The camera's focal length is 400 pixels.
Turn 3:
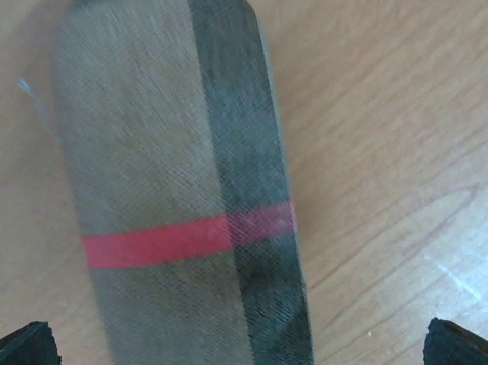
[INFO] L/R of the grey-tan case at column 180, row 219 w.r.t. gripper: Left.
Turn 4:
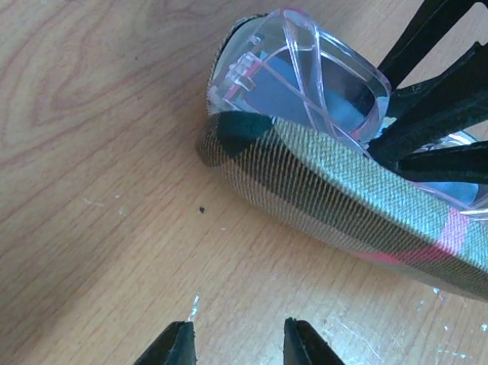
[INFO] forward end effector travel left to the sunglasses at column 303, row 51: 6.9 cm.
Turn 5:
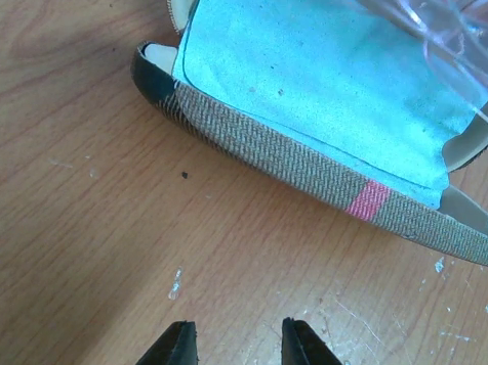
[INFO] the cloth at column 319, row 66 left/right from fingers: 3.1 cm right.
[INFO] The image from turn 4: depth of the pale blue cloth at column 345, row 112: 14.1 cm.
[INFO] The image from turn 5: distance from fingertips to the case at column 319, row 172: 5.3 cm.
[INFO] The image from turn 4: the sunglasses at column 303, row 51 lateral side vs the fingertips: Right.
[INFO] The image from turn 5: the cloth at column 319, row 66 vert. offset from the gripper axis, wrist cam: 5.3 cm up.
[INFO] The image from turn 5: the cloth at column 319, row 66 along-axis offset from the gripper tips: 9.4 cm.
